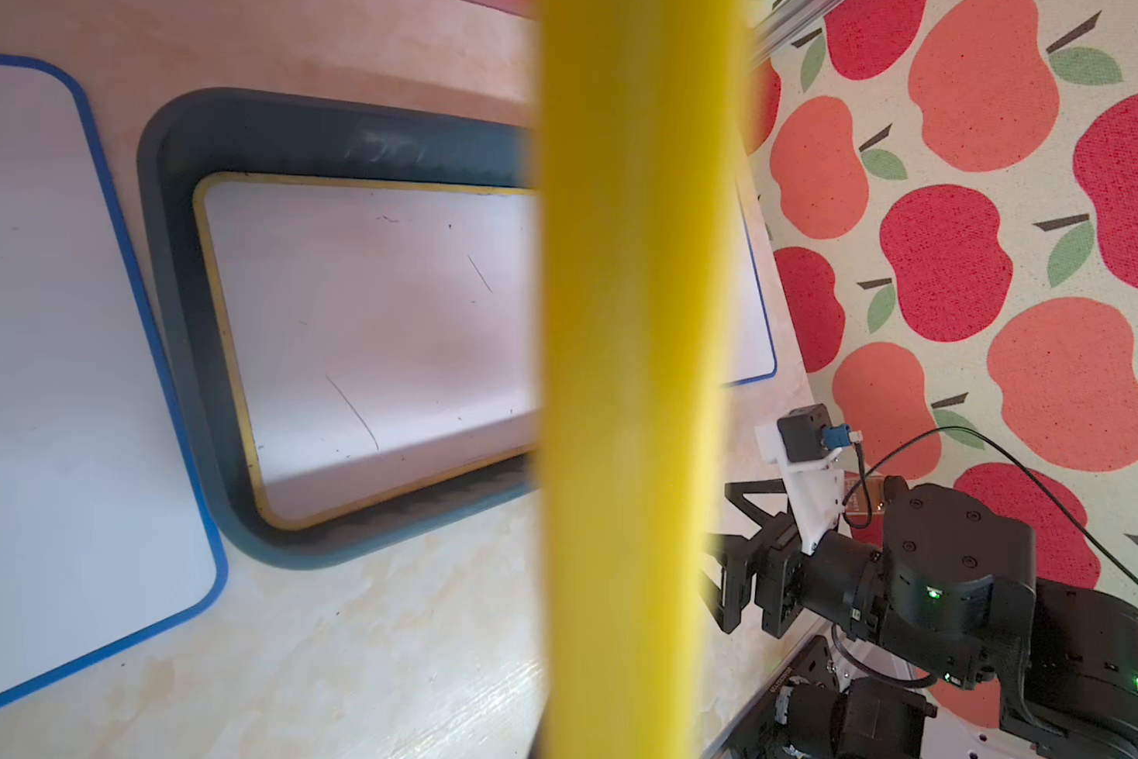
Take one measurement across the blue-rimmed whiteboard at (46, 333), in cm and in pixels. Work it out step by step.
Real size: about 30.2 cm
Edges: (46, 64), (46, 684)
Size in the image = 684 - 64 = 620 px
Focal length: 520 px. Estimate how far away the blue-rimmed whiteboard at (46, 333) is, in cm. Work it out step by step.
Depth = focal length * real size / size in the image = 520 * 30.2 / 620 = 25.3 cm
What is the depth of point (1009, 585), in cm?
25.6
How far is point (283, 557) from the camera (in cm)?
25.5
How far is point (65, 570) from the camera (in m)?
0.256
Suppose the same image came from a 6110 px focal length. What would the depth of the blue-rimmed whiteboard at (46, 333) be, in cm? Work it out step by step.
Depth = focal length * real size / size in the image = 6110 * 30.2 / 620 = 297.6 cm
